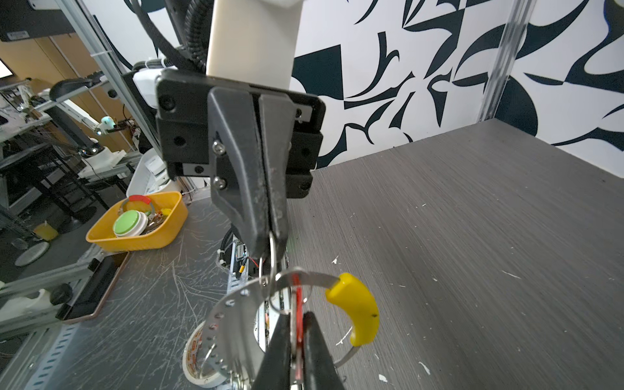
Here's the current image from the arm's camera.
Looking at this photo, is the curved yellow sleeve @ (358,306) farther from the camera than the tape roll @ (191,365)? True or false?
false
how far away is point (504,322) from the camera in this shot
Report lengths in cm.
About 32.2 cm from the camera.
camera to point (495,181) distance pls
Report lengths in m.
0.511 m.
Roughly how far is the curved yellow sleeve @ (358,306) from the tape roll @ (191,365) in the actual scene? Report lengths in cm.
Around 38.2 cm.
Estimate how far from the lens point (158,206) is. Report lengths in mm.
Roughly 671 mm.
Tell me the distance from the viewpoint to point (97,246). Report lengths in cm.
Around 63.2 cm.
